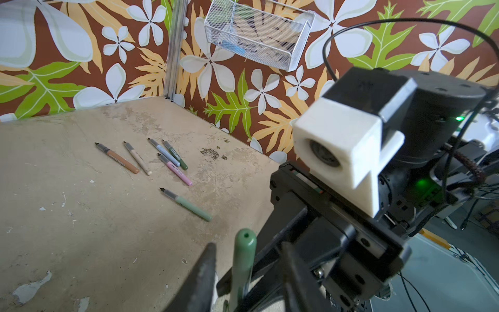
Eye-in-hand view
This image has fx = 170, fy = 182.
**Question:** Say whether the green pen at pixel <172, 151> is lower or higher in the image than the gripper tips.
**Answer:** Higher.

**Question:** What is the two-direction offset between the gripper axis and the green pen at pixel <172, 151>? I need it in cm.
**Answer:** Left: 19.3 cm, down: 11.0 cm.

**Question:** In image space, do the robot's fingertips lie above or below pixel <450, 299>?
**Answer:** Above.

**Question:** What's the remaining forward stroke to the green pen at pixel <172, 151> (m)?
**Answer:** 0.352 m.

